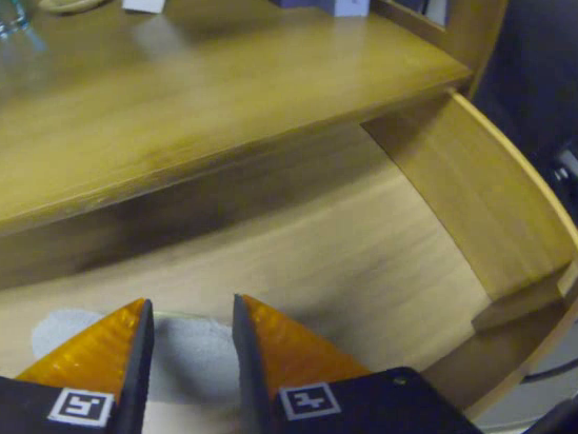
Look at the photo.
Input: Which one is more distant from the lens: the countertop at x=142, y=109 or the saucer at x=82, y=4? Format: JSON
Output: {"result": "saucer"}
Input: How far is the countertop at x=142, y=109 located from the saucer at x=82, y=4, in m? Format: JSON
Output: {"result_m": 0.200}
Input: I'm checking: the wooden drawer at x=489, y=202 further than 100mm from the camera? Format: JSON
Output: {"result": true}
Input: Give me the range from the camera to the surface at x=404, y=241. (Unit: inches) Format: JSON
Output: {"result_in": 10.3}
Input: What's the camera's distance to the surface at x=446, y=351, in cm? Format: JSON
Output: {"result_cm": 21.9}
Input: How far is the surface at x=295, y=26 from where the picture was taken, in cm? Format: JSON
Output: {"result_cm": 21.9}
